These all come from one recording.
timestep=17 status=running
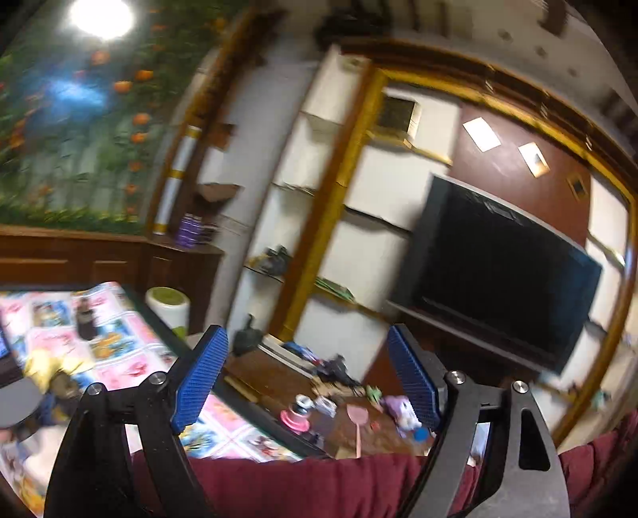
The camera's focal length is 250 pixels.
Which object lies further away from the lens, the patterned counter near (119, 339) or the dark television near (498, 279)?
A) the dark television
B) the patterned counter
A
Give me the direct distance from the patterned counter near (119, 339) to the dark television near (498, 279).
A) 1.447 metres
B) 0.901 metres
A
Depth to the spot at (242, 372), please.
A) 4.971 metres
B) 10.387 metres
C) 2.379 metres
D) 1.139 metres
D
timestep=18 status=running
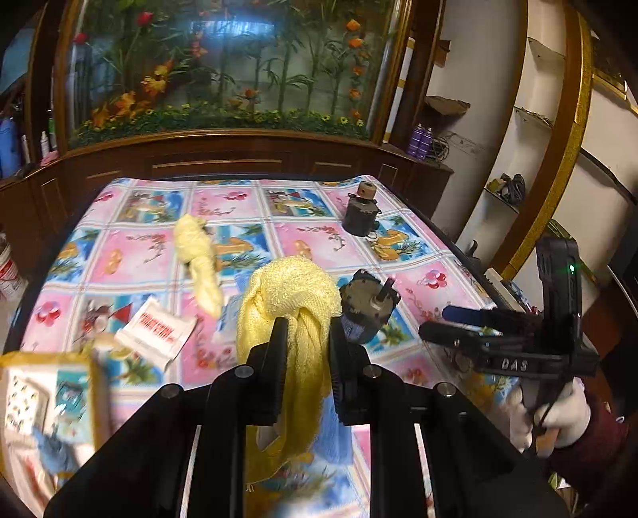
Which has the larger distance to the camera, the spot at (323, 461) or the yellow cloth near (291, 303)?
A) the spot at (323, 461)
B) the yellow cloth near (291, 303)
A
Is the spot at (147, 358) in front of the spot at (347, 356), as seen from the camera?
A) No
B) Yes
A
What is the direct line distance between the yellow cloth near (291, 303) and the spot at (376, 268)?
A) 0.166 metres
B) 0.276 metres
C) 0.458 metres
B
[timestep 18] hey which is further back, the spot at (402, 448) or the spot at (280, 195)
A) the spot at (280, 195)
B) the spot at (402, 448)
A
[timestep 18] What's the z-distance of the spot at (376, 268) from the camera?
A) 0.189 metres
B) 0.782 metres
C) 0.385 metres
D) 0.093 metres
C
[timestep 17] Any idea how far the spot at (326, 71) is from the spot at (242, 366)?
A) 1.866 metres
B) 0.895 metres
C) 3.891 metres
A
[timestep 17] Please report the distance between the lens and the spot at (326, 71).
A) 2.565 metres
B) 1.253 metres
B
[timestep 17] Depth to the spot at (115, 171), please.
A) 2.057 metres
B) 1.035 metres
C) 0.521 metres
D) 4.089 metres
B
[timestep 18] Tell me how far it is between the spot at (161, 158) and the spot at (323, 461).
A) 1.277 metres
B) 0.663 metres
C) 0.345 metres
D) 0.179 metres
A
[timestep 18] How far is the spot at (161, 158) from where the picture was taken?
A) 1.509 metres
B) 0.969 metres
B
